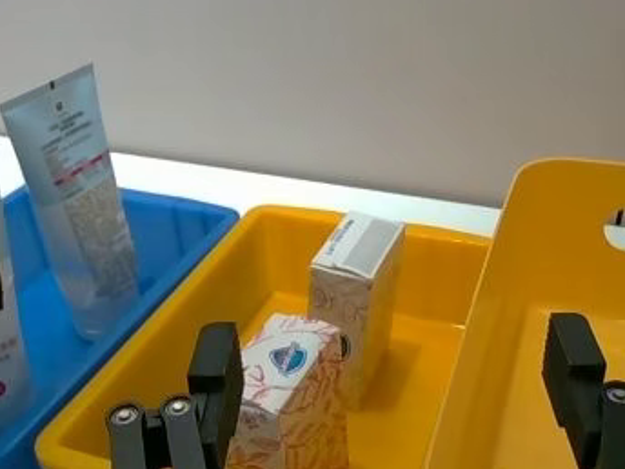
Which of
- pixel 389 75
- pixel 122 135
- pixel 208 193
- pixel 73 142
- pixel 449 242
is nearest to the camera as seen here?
pixel 73 142

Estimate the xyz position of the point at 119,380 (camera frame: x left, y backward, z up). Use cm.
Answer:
(9.7, -36.5, -7.4)

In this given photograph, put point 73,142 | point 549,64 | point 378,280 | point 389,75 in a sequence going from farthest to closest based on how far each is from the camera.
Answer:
point 389,75
point 549,64
point 73,142
point 378,280

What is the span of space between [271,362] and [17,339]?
0.582 ft

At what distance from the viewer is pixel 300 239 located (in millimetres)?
500

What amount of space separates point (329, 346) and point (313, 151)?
376mm

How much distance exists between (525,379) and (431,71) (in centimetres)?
27.3

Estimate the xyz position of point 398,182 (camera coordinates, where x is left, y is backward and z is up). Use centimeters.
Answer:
(-8.1, -66.1, 4.8)

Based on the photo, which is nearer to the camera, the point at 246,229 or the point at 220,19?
the point at 246,229

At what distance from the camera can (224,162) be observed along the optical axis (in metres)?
0.724

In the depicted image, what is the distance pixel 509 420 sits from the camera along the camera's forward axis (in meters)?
0.415

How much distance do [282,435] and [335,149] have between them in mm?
407

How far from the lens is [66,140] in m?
0.413

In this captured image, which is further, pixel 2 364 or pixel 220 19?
pixel 220 19

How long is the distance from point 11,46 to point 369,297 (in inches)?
21.20

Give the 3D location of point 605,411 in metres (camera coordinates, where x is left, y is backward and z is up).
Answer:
(-0.064, -0.150, -0.039)

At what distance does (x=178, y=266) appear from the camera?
0.446m

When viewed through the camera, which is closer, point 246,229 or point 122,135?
point 246,229

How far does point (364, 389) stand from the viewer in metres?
0.424

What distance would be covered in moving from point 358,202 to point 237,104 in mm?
149

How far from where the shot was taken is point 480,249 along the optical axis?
45.7 centimetres

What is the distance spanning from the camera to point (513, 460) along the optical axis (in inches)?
15.37

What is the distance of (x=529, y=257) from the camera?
47.4 centimetres
